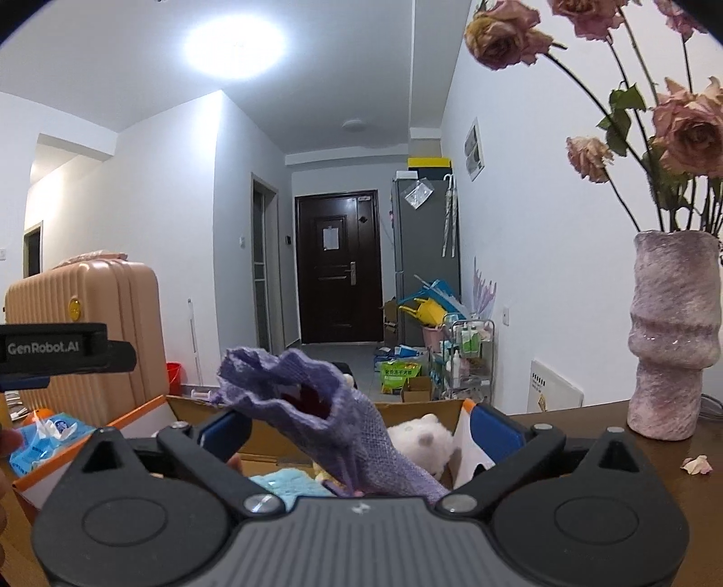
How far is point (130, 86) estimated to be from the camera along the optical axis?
1749 millimetres

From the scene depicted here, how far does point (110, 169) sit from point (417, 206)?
310.0 cm

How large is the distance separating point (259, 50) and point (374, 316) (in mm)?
3560

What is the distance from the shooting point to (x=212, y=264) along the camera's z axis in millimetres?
2465

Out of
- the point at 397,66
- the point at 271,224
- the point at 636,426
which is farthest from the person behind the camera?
the point at 271,224

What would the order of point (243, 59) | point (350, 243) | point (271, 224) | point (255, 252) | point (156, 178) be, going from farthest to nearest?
point (350, 243), point (271, 224), point (255, 252), point (156, 178), point (243, 59)

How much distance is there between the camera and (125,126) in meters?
2.358

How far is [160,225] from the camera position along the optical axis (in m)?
2.452

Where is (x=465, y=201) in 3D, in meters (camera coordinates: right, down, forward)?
(0.777, -0.936, 2.329)

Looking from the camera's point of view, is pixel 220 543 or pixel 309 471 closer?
pixel 220 543

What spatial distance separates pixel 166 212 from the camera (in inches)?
95.84

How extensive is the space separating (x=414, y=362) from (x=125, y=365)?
245.1 centimetres

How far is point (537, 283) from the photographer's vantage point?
1184 millimetres

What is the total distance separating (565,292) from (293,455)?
992 millimetres

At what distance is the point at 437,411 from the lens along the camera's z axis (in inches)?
12.07

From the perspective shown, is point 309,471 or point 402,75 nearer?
point 309,471

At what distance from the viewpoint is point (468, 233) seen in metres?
2.322

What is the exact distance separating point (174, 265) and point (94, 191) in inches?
60.29

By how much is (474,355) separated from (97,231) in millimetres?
3555

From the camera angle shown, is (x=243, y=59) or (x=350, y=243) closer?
(x=243, y=59)

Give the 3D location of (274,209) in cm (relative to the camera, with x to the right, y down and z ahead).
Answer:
(-105.5, -140.4, 378.7)

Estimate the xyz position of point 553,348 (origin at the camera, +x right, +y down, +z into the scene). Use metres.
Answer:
(0.674, 0.079, 1.047)

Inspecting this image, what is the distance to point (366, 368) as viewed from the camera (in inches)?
139.51
